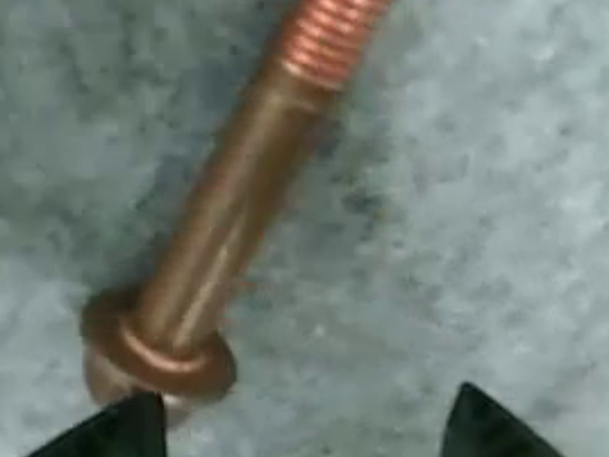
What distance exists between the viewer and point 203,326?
0.124 meters

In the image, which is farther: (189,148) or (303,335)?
(303,335)

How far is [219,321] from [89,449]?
3.1 cm

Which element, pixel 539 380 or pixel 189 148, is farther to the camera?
pixel 539 380

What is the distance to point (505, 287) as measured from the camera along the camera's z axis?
5.63 inches

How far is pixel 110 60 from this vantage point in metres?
0.112

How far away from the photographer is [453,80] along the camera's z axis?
4.83 inches

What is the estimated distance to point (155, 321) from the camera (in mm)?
123

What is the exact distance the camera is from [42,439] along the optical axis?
0.142 m

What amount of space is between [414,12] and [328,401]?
6.0cm

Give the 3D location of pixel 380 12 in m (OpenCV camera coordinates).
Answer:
(0.008, -0.023, 0.109)

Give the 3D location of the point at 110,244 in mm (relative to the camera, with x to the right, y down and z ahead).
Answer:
(-24, 2, 126)

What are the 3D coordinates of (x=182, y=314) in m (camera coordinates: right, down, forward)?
(-0.015, 0.010, 0.122)

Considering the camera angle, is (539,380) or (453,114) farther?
(539,380)

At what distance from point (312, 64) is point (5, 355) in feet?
0.190

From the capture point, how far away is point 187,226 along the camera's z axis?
11.9cm

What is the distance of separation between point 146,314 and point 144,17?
0.036m

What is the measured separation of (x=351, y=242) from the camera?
0.133 metres

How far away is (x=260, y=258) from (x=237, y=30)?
0.104 feet

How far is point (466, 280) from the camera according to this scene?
0.141 metres

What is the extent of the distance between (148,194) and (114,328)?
0.69 inches
